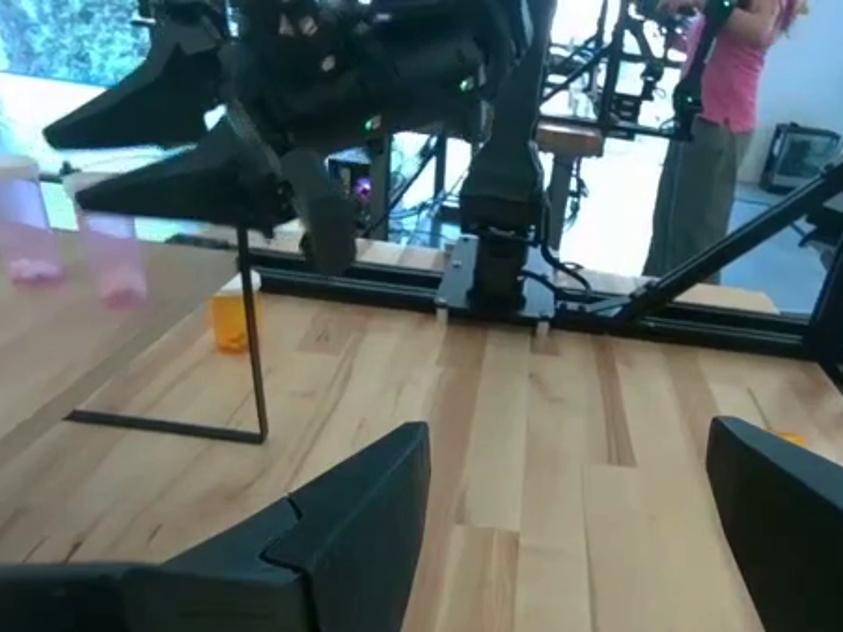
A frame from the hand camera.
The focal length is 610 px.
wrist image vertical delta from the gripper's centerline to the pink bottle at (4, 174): up by 1.3 in
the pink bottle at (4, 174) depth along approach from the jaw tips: 7.5 in
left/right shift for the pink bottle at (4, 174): left by 9.8 in
